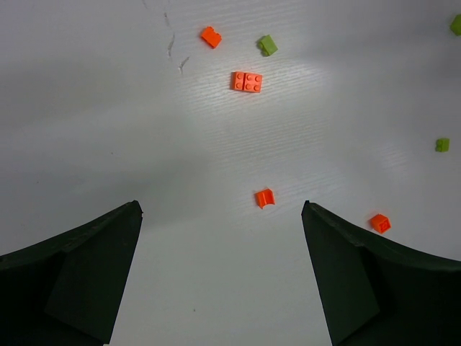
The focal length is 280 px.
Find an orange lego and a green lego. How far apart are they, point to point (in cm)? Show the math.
Orange lego: pixel (212, 37), depth ≈ 24.1 cm
Green lego: pixel (266, 45), depth ≈ 25.5 cm
Gap in the image plane ≈ 4.9 cm
Depth gap = 25.5 - 24.1 = 1.4 cm
Straight-line distance = √(gap in the image plane² + depth gap²) = √(4.9² + 1.4²) = 5.1 cm
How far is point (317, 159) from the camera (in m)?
0.307
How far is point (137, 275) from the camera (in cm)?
28.7
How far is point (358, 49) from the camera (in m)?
0.286
